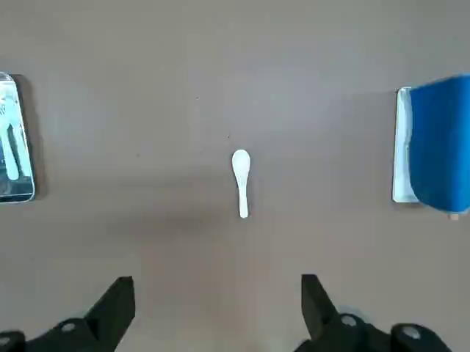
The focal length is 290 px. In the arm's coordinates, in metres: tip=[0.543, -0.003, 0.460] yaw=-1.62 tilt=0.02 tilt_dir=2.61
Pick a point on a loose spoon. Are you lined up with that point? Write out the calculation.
Loose spoon: at (241, 182)
Spot straight below the gripper: (234, 174)
Gap right in the picture: about 0.016 m
Gap up in the picture: about -0.016 m
Picture right, in the arm's axes = (cos(yaw), sin(yaw)) = (cos(-1.62), sin(-1.62)) = (-0.049, -0.999)
Picture up, in the arm's axes = (-sin(yaw), cos(yaw)) = (0.999, -0.049)
Move = gap right * picture right + gap up * picture up = 0.016 * (-0.049, -0.999) + (-0.016) * (0.999, -0.049) = (-0.017, -0.015) m
New position = tip + move = (0.543, -0.003) + (-0.017, -0.015) = (0.526, -0.018) m
Length of the move = sqrt((-0.017)^2 + (-0.015)^2) = 0.023 m
Lined up (within 0.02 m)? 0.023 >= 0.02, so no
